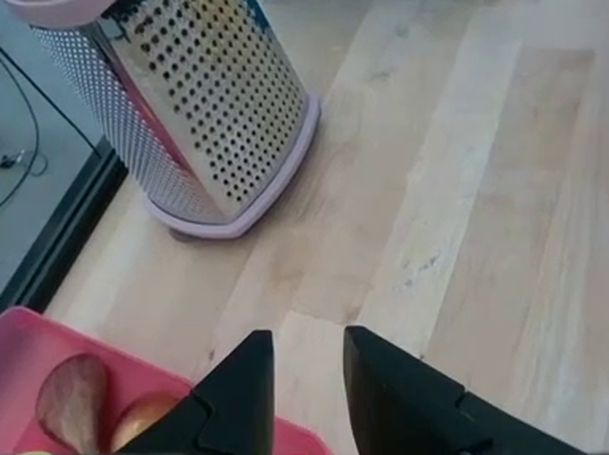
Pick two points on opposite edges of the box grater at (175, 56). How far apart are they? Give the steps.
Physical size ≈ 12.5 cm
Edge pixels: (95, 113), (256, 1)
Size in the image = √((256 - 95)² + (113 - 1)²) = 196 px
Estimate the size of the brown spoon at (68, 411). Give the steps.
Physical size ≈ 6.1 cm
Edge pixels: (65, 442), (76, 356)
Size in the image = √((76 - 65)² + (442 - 356)²) = 87 px
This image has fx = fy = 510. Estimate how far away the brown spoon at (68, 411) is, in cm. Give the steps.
Depth = focal length · physical size / size in the image = 510 · 6.1 / 87 = 35.8 cm
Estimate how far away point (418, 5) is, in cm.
45.9
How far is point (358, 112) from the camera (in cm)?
42.3
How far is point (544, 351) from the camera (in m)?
0.287
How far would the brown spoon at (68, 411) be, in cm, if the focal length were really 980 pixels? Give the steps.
Depth = focal length · physical size / size in the image = 980 · 6.1 / 87 = 68.7 cm
